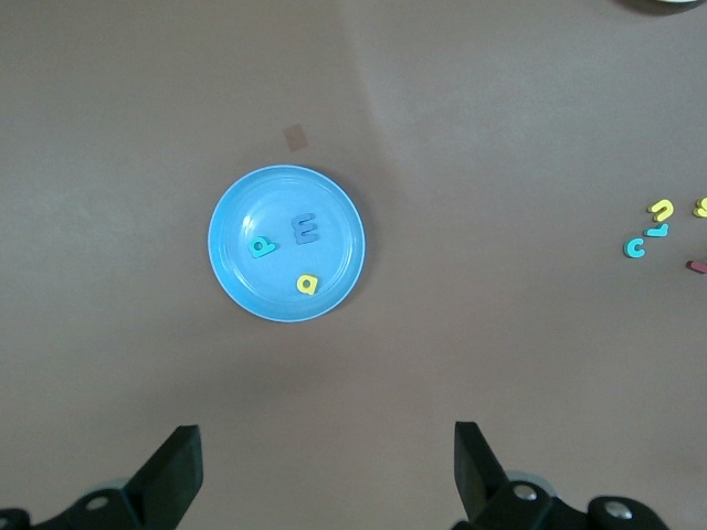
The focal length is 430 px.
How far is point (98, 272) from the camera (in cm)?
57.1
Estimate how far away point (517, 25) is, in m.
0.515
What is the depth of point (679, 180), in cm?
53.9
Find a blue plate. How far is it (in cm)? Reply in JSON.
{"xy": [249, 293], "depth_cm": 55.9}
